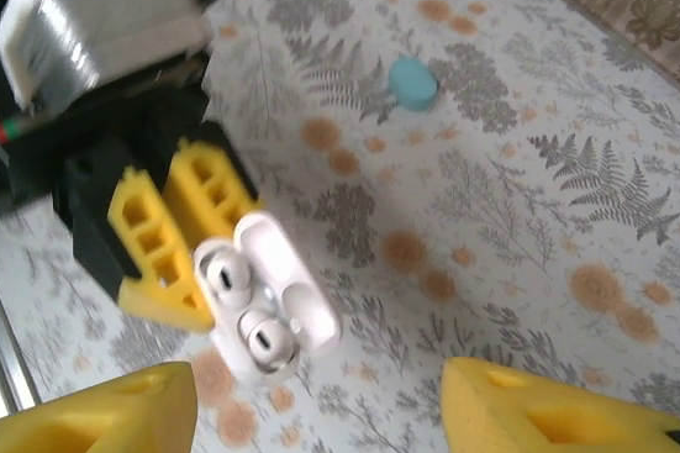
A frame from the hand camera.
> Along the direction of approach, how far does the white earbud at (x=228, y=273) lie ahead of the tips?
3.0 inches
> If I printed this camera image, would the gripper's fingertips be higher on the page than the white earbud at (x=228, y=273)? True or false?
false
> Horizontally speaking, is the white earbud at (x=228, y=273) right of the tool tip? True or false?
false
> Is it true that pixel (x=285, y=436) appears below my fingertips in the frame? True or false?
true
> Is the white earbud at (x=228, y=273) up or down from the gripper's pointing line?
down
